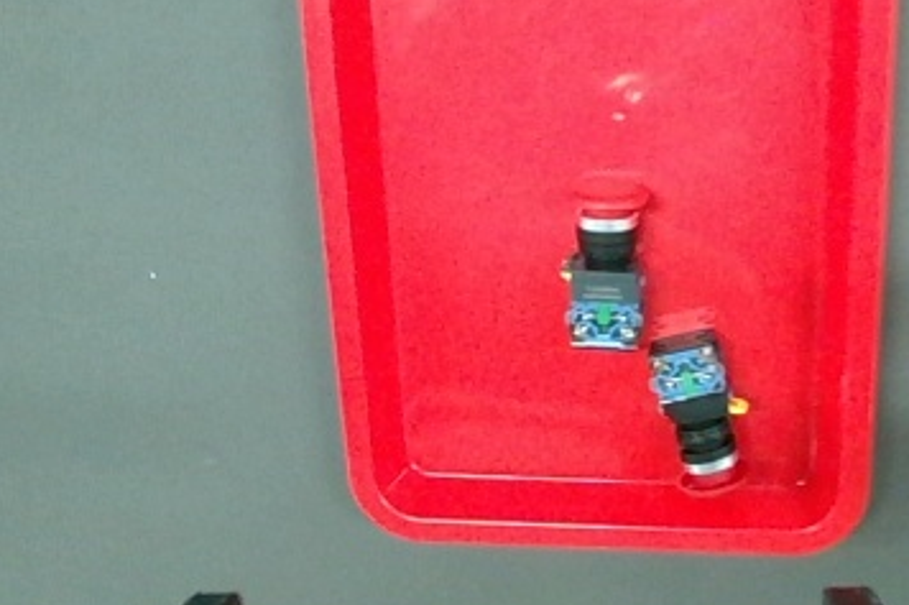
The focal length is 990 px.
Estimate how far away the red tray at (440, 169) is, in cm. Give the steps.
Physical size ≈ 27.0 cm
Opposite edges: (320, 200), (887, 200)
Size in pixels = 887 − 320 = 567 px
Distance = focal length × physical size ÷ size in pixels = 990 × 27.0 ÷ 567 = 47.1 cm
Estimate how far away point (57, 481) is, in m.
0.569
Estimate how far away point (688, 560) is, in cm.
53.6
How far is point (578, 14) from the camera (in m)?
0.464
